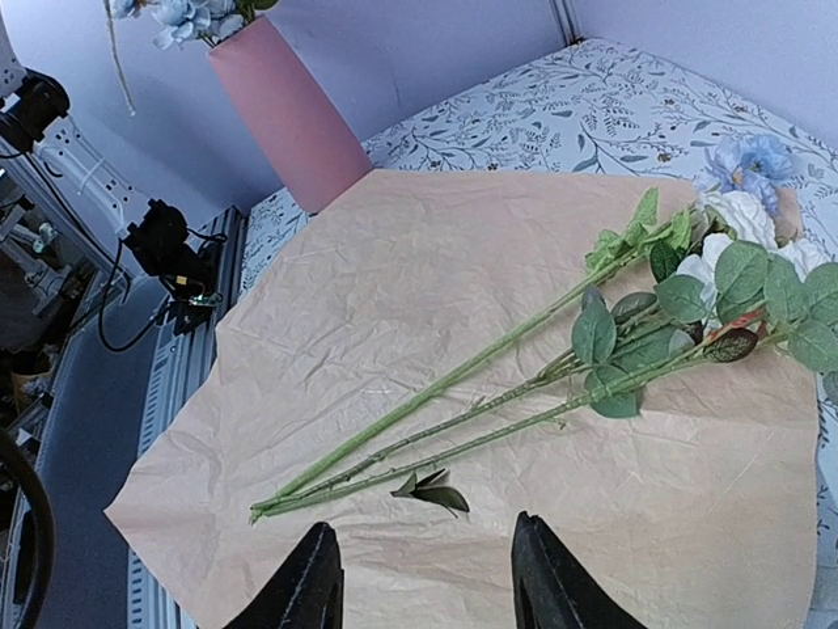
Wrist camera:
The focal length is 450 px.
Horizontal side of the fingertips where the green leaf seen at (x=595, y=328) appears: right
As viewed by the camera, the gripper fingers sit, relative to the paper seen at (x=682, y=503), on the left.
The answer for where the green leaf is vertically in the image relative to the paper seen at (x=682, y=503) is up.
